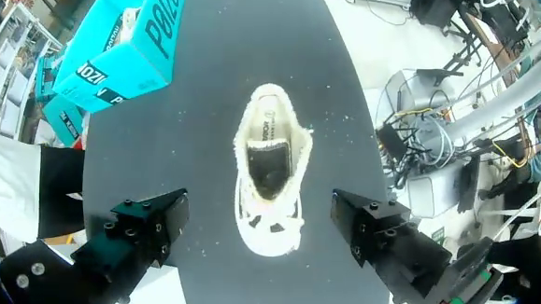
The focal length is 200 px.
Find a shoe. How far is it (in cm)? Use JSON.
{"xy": [273, 145], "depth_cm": 23.4}
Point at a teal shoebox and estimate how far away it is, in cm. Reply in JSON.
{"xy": [102, 72], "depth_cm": 27.7}
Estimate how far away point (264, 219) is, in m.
0.222
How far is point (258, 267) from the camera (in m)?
0.262
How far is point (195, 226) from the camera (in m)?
0.293
